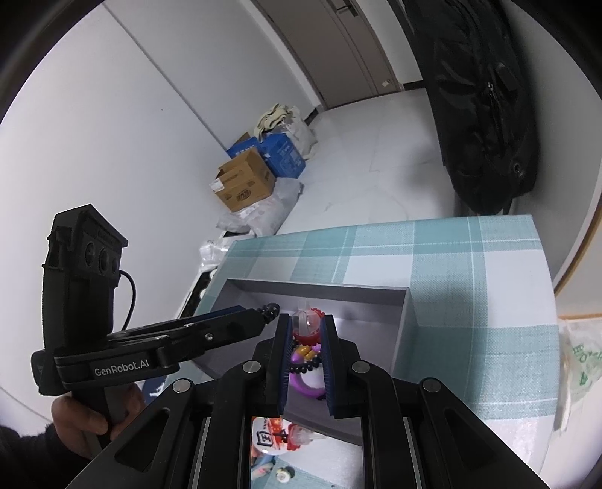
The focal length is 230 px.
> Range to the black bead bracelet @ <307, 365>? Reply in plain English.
Roughly 17.5 cm from the viewpoint.
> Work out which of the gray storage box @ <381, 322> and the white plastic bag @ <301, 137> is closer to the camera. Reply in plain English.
The gray storage box is in front.
